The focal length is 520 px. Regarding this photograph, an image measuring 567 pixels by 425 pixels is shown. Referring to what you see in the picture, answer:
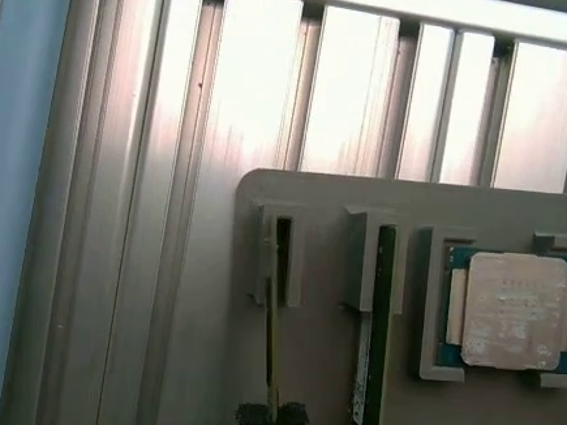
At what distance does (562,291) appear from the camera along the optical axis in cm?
19.7

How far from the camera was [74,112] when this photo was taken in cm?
20.0

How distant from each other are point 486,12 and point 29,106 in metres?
0.181

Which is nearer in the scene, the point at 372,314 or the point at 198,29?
the point at 372,314

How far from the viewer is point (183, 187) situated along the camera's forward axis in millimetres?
205

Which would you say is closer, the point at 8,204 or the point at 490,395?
the point at 8,204

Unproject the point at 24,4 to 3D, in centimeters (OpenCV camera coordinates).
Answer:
(-8.5, -6.8, 16.7)

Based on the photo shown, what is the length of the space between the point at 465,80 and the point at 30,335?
20.3 centimetres

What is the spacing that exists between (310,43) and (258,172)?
5.9 cm

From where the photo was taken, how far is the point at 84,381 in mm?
195

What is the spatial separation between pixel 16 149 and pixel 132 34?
2.77 inches

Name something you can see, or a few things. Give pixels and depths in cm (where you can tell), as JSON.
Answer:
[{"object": "ram", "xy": [273, 322]}, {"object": "square silver processor chip", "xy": [514, 312], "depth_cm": 19.5}, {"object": "white tablet", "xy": [22, 192], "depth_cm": 16.3}]

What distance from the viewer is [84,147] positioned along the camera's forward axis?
0.200m

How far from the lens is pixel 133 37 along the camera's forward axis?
0.204m

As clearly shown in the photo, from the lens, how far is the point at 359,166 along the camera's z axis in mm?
211

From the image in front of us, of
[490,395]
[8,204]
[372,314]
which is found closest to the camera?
[8,204]

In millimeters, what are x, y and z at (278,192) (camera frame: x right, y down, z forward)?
(-2, -8, 202)

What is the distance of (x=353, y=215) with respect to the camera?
0.199 m
